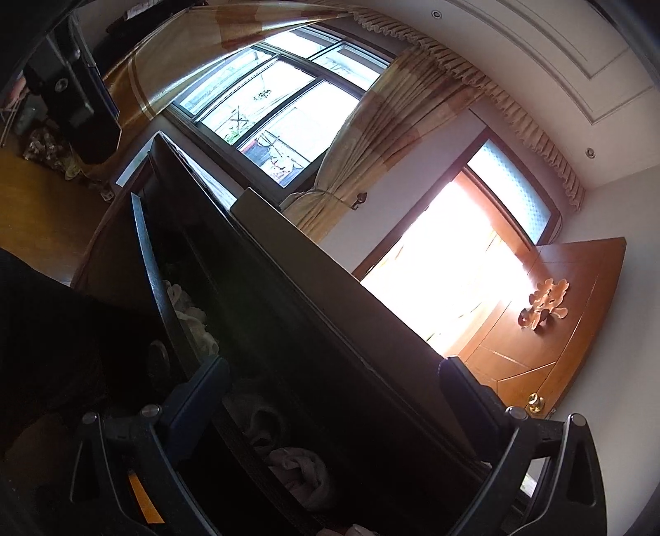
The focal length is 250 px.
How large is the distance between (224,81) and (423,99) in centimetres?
157.1

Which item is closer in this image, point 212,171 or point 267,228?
point 267,228

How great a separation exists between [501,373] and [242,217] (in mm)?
1212

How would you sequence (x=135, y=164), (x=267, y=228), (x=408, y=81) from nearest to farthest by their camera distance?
(x=267, y=228) < (x=135, y=164) < (x=408, y=81)

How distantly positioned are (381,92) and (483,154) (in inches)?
32.04

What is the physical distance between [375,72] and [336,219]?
1.40 metres

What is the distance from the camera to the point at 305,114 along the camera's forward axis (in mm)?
1450

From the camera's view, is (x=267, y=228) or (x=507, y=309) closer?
(x=267, y=228)

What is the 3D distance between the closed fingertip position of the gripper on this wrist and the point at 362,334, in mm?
37

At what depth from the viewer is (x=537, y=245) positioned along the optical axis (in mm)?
1327

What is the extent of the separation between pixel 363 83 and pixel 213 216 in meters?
1.92

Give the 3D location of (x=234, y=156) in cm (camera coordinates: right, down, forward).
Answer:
(-62.1, -80.7, 138.9)

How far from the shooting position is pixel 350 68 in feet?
4.90

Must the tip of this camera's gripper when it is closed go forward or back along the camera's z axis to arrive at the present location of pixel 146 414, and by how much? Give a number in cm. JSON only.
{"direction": "back", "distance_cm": 7.1}

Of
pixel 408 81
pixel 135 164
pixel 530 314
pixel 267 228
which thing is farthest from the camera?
pixel 408 81

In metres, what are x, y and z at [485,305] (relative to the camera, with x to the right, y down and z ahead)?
(1.015, 0.145, 1.471)

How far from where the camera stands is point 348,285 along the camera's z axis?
0.568 feet

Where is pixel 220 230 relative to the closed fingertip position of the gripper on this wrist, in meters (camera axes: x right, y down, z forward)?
(-0.111, -0.089, 0.101)

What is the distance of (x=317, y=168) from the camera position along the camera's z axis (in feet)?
4.41

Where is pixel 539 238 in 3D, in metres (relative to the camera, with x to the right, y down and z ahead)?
(1.497, -0.332, 1.369)

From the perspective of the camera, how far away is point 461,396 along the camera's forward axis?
0.08m

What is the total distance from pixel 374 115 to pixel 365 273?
0.94 m

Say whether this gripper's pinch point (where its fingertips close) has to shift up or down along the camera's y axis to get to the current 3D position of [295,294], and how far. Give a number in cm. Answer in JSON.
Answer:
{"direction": "up", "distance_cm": 2.9}

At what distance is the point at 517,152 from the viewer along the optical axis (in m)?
1.31

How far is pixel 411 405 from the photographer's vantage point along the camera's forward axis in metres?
0.14

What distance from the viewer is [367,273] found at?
1.36 meters
